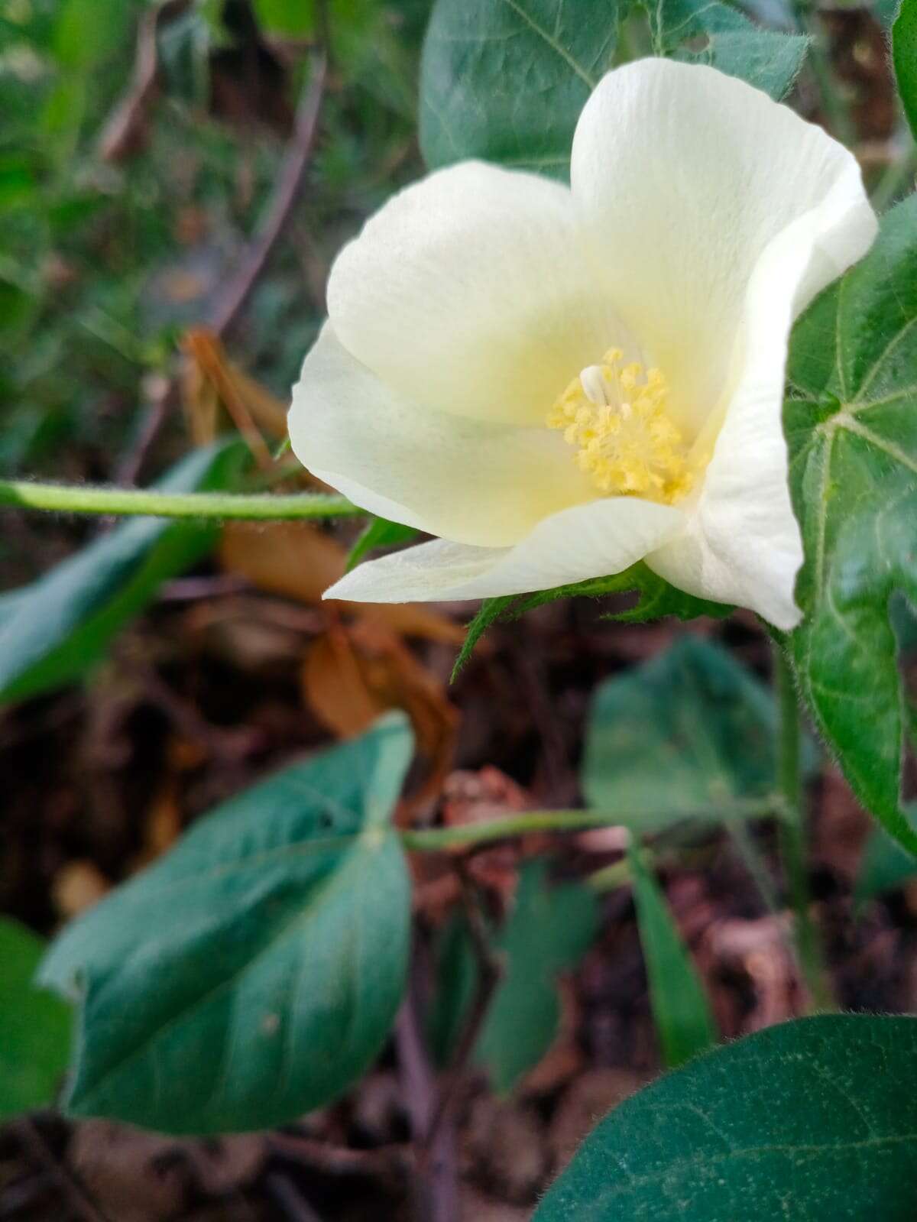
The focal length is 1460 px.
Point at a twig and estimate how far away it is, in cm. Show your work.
Position in the image: (277, 201)
Edge pixels: (220, 332), (325, 59)
Apparent size = √((325 - 220)² + (332 - 59)²) = 292 px
Physical size ≈ 6.0 cm
Depth = focal length · physical size / apparent size = 1460 · 6.0 / 292 = 30.0 cm
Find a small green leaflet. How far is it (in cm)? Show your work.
Position in the image: (250, 952)
Edge pixels: (114, 1117), (411, 736)
Apparent size = √((411 - 114)² + (1117 - 736)²) = 483 px
Physical size ≈ 7.4 cm
Depth = focal length · physical size / apparent size = 1460 · 7.4 / 483 = 22.4 cm
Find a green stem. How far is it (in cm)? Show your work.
Position in the image: (562, 822)
Edge pixels: (401, 837), (776, 804)
Apparent size = √((776 - 401)² + (837 - 804)²) = 376 px
Physical size ≈ 6.1 cm
Depth = focal length · physical size / apparent size = 1460 · 6.1 / 376 = 23.7 cm
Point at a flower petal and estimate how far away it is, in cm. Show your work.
Position in the image: (753, 436)
Edge pixels: (724, 601), (853, 161)
Apparent size = √((853 - 724)² + (601 - 161)²) = 459 px
Physical size ≈ 4.6 cm
Depth = focal length · physical size / apparent size = 1460 · 4.6 / 459 = 14.6 cm
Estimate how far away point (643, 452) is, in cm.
17.8
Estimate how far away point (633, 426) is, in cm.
17.7
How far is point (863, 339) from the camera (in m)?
0.157
